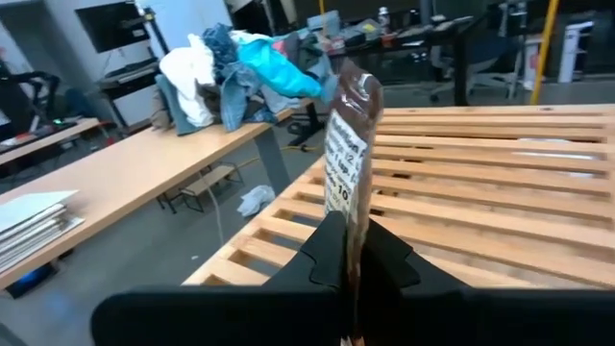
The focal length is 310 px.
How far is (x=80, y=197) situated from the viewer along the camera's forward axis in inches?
38.11

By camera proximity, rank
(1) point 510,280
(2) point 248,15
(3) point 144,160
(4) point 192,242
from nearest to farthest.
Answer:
(1) point 510,280 → (3) point 144,160 → (4) point 192,242 → (2) point 248,15

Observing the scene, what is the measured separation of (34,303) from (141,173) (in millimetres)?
1724

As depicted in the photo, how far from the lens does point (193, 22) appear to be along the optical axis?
10.169 feet

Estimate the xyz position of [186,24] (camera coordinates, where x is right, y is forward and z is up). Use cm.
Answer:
(-122.2, 306.2, 152.6)

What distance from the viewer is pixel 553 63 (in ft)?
8.59

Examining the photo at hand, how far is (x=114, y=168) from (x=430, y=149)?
3.902 feet

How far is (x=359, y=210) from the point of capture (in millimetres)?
84

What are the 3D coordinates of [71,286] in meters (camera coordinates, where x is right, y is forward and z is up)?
(-1.557, 2.008, -0.708)

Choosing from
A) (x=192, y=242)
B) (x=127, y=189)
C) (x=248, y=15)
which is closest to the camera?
(x=127, y=189)

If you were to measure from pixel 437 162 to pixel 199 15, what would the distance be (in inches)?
137.19

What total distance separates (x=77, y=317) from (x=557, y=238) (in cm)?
226.6

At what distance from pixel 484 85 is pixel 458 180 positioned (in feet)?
9.51

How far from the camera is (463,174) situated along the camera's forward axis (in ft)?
0.89

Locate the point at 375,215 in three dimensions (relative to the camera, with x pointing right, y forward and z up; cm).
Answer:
(5.3, 25.4, -3.1)

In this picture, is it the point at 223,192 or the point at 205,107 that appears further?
the point at 223,192

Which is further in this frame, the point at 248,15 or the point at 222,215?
the point at 248,15

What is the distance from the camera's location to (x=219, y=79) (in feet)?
4.27

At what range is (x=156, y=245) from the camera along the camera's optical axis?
2.19m

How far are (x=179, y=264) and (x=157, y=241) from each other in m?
0.42

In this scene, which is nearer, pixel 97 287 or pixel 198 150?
pixel 198 150

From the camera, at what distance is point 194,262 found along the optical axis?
1903 millimetres

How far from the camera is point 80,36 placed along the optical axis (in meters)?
3.21
